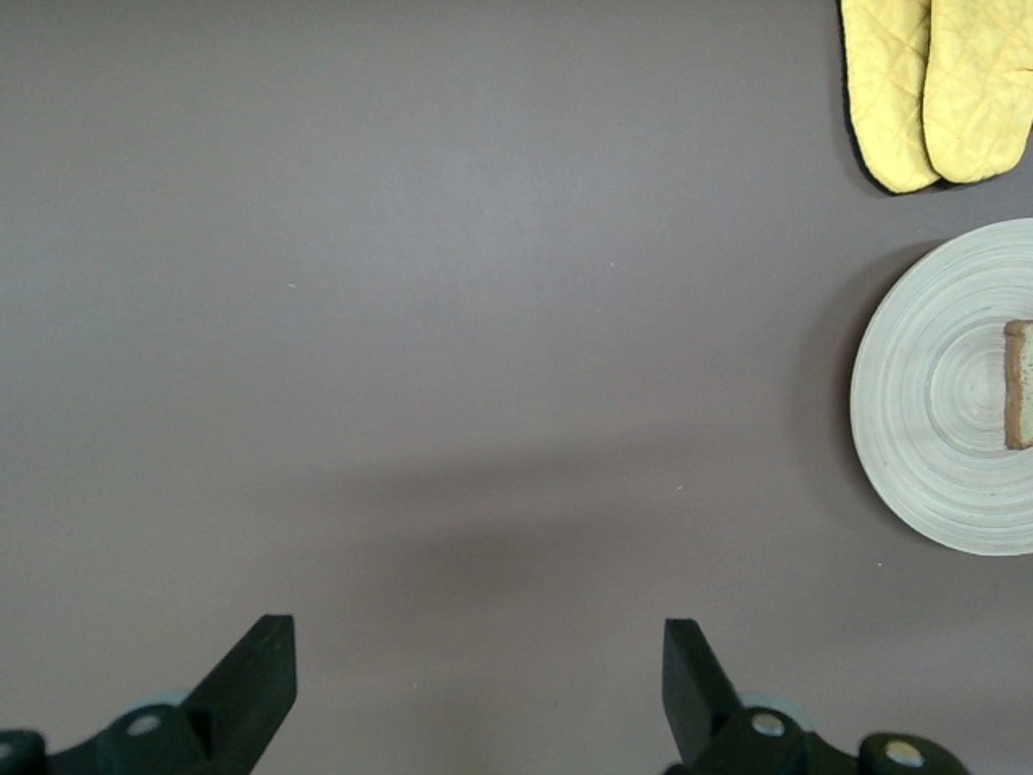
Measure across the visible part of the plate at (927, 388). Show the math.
Actual size ≈ 26.3 cm
Edge pixels: (941, 246), (941, 543)
Size in pixels = 543 − 246 = 297 px
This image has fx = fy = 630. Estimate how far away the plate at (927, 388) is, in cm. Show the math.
Depth = focal length × actual size / size in pixels = 630 × 26.3 / 297 = 55.8 cm
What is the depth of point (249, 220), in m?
0.532
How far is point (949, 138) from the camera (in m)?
0.511
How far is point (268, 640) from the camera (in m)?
0.136
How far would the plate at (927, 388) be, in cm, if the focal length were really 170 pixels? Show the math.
Depth = focal length × actual size / size in pixels = 170 × 26.3 / 297 = 15.1 cm
